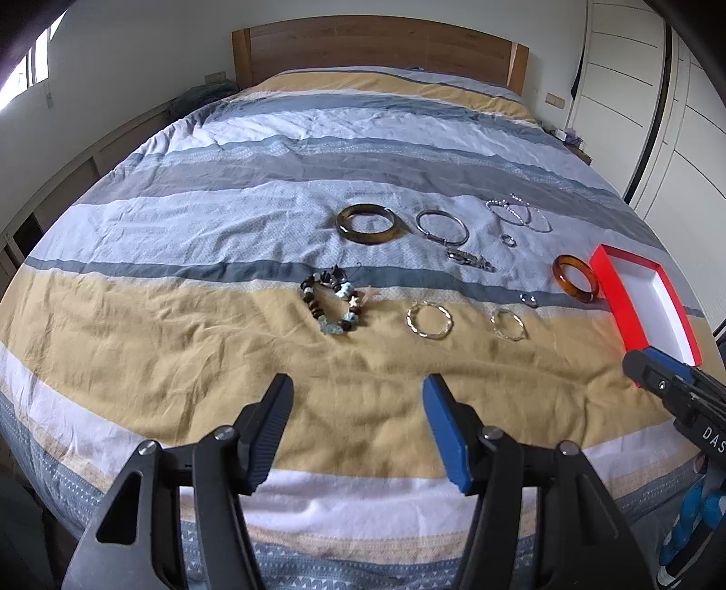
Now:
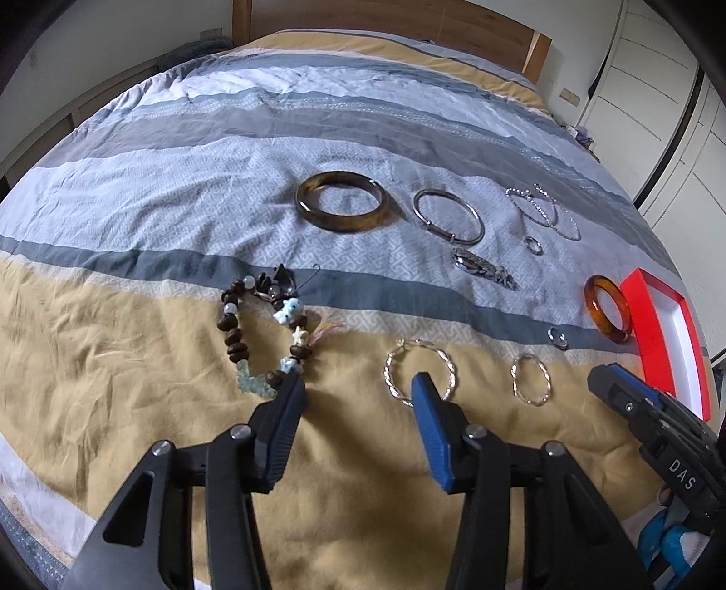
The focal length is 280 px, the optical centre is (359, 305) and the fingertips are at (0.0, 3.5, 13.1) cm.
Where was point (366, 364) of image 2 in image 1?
[395, 315]
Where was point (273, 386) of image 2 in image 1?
[342, 326]
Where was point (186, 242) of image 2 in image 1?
[266, 255]
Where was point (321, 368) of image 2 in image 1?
[369, 319]
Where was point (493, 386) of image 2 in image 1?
[478, 327]
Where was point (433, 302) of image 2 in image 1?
[433, 279]
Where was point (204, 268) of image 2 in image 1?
[283, 271]
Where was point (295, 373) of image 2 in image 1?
[354, 321]
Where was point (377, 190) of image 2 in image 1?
[390, 215]
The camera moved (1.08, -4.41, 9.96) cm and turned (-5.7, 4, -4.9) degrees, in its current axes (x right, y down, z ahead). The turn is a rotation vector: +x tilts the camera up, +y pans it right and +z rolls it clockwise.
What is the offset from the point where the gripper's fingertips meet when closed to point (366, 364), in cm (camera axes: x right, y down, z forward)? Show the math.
In image 1: (395, 315)
Lens distortion: small
With the camera's turn undone = (395, 315) rotated by (5.7, -4, 4.9) degrees = (376, 289)
Shift in y = 289 - 364 = -75 px
Pixels from centre = 289 - 305 = -16 px
Depth = (focal length * move down - pixels from centre * move ahead) / shift = (280 * (-4.41) - (-16) * 9.96) / (-75) = (-1234.8 - (-159.36)) / (-75) = -1075.44 / (-75) = 14.3 cm
Right of the camera = (x - centre x) * depth / focal length = (366 - 359) * 14.3 / 280 = 0.4 cm
Down from the camera = (y - centre y) * depth / focal length = (364 - 305) * 14.3 / 280 = 3.0 cm
From the fingertips = (right, down, depth) - fingertips = (0.4, 3.0, 14.3) - (0.0, 3.5, 13.1) = (0.4, -0.5, 1.2) cm
Would closing now pinch that exact spot? maybe
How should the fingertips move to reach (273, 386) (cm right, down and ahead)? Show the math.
In image 1: (342, 326)
Lens distortion: small
With the camera's turn undone = (342, 326) rotated by (5.7, -4, 4.9) degrees = (322, 296)
Shift in y = 296 - 386 = -90 px
Pixels from centre = 296 - 305 = -9 px
Depth = (focal length * move down - pixels from centre * move ahead) / shift = (280 * (-4.41) - (-9) * 9.96) / (-90) = (-1234.8 - (-89.64)) / (-90) = -1145.16 / (-90) = 12.7 cm
Right of the camera ~ -4.2 cm
Down from the camera ~ 3.9 cm
From the fingertips = (right, down, depth) - fingertips = (-4.2, 3.9, 12.7) - (0.0, 3.5, 13.1) = (-4.2, 0.4, -0.4) cm
Would closing now pinch that exact spot? maybe
